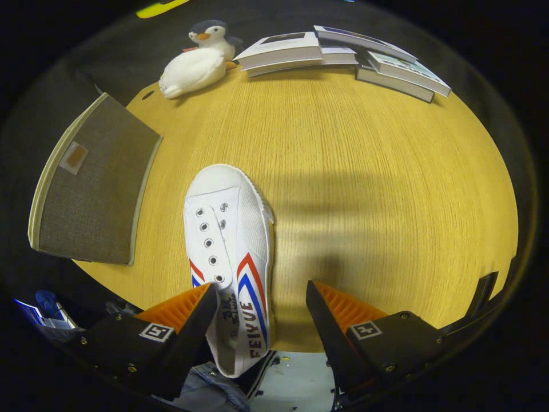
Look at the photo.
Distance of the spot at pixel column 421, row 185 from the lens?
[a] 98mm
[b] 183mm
b
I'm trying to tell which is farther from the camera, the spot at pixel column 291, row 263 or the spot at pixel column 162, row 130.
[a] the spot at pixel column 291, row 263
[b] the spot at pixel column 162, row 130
b
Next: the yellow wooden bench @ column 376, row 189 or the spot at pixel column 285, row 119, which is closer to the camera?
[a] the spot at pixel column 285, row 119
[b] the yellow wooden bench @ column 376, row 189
b
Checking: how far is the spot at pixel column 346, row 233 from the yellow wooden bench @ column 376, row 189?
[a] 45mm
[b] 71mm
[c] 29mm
b
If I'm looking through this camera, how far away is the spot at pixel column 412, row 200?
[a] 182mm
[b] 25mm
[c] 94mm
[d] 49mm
a
